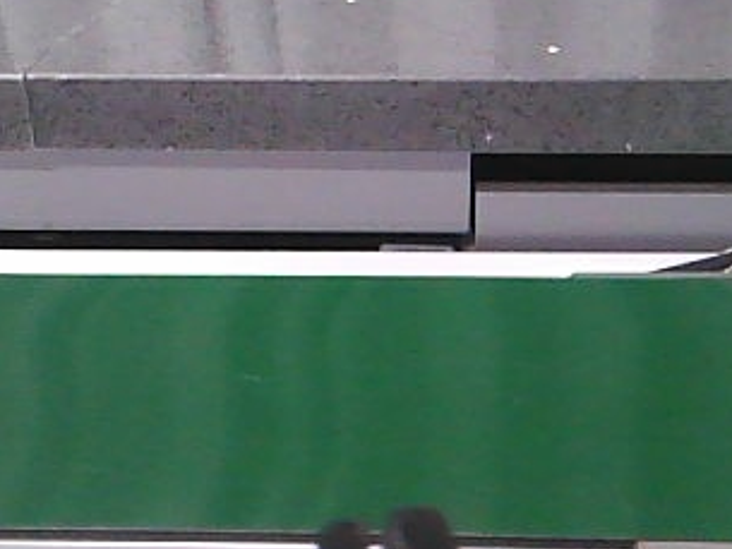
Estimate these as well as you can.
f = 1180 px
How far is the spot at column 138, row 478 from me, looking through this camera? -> Close to 32.6cm.
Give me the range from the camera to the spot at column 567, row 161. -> The camera is 61.2cm from the spot at column 567, row 161.
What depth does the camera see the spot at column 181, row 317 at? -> Maybe 40.8cm.
